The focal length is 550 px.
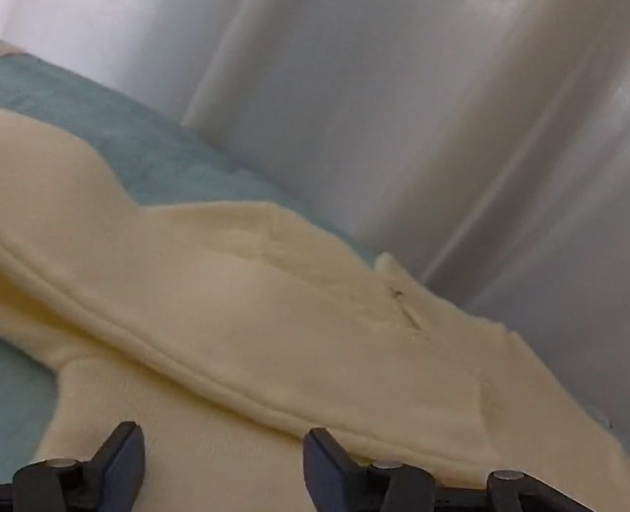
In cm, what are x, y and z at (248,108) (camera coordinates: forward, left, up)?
(44.0, 5.1, 12.0)

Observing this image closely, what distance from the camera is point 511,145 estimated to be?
16.48 inches

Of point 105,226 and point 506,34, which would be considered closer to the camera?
point 105,226

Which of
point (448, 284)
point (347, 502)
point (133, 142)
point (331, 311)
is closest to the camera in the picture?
point (347, 502)

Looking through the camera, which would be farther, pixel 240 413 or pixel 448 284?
pixel 448 284

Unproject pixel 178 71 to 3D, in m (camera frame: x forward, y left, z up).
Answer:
(0.435, 0.107, 0.154)

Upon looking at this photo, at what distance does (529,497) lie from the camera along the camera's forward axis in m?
0.089

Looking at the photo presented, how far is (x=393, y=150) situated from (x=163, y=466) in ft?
1.133

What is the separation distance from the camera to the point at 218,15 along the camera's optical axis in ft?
1.356

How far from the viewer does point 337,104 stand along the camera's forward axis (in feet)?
1.426

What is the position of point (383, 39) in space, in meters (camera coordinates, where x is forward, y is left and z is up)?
(0.409, -0.057, 0.167)

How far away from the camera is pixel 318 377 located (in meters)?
0.214

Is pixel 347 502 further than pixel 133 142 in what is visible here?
No

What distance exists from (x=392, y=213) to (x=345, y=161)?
0.184 feet

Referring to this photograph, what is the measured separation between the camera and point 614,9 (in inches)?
14.74

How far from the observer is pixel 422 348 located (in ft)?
0.973

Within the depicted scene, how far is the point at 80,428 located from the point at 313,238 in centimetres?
19.7

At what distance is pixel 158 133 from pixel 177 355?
0.254m

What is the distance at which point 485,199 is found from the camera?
44.2 centimetres

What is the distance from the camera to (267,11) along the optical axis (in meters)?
0.405

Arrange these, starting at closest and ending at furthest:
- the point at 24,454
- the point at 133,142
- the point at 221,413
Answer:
the point at 24,454 < the point at 221,413 < the point at 133,142

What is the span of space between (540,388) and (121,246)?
12.09 inches

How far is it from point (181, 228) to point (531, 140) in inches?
11.48
